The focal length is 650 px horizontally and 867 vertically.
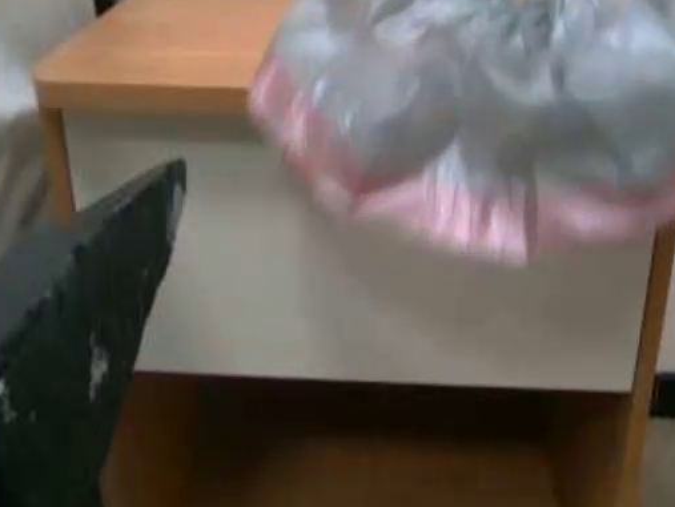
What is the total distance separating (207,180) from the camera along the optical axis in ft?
1.280

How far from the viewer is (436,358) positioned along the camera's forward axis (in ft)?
1.387

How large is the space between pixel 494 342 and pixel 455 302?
0.034 meters

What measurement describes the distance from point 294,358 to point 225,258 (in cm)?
6.9

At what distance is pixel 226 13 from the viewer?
464 millimetres

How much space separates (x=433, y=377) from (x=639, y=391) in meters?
0.138

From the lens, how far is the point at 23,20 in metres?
0.484

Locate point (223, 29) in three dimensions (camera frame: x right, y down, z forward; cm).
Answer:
(-7.7, -11.4, 43.5)

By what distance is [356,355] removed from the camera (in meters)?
0.428

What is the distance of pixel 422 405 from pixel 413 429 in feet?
0.099

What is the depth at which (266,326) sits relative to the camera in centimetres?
42.7

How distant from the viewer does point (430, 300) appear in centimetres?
40.7

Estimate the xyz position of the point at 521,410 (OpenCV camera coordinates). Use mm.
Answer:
(210, 133, 729)

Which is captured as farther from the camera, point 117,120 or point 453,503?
point 453,503

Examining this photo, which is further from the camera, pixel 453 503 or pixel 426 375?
pixel 453 503

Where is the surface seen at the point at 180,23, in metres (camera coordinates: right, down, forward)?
(-0.108, -0.121, 0.447)

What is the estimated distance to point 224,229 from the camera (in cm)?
40.2

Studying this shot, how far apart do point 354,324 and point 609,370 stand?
16.8cm

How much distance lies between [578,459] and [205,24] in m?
0.409

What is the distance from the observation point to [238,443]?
71.3cm
